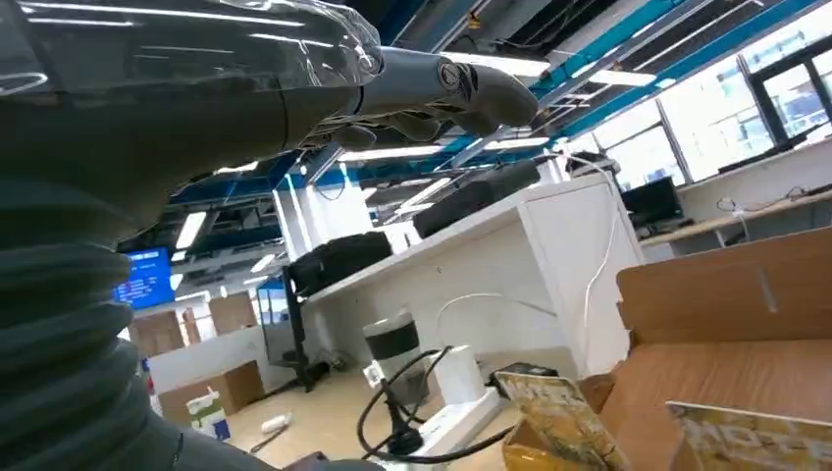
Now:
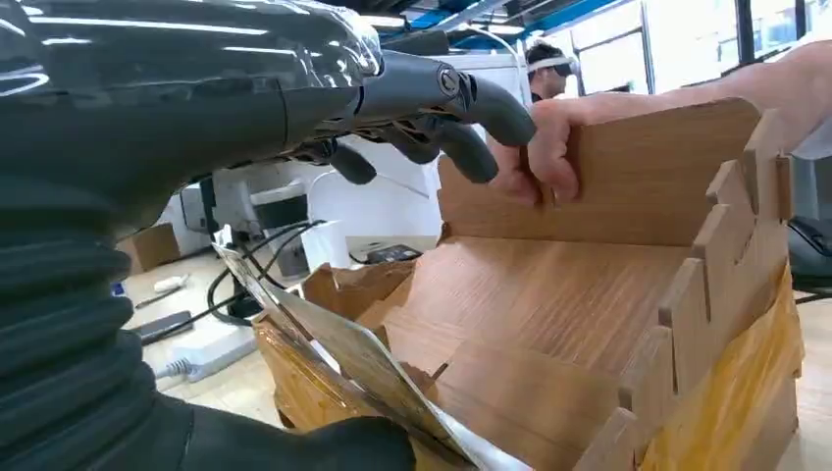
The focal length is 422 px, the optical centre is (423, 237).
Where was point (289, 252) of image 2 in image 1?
[405, 380]
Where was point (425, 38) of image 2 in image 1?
[518, 170]
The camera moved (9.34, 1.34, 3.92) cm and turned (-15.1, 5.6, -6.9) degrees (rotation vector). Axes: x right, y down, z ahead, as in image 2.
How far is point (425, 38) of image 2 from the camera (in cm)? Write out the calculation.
Match in image 1: (518, 170)
Lens distortion: small
Corrected for the turn = (518, 170) rotated by (15.1, -5.6, 6.9) degrees = (496, 61)
Parallax in x = 496 − 425 = 71 px
Pixels from centre = 496 − 423 = 73 px
Depth = (focal length × move right − pixels from centre × move ahead) ÷ parallax = (422 × 9.34 − 73 × 3.92) ÷ 71 = (3941.48 − 286.16) ÷ 71 = 3655.32 ÷ 71 = 51.5 cm
